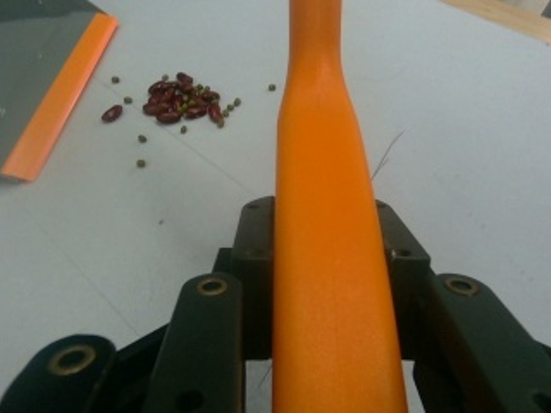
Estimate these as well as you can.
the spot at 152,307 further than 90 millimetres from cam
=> yep
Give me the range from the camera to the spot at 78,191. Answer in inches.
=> 8.3 inches
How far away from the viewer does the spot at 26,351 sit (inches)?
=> 6.4 inches
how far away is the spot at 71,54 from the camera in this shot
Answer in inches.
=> 10.9 inches
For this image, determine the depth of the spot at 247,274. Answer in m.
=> 0.078 metres
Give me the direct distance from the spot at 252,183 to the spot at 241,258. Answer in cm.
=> 14.4 centimetres
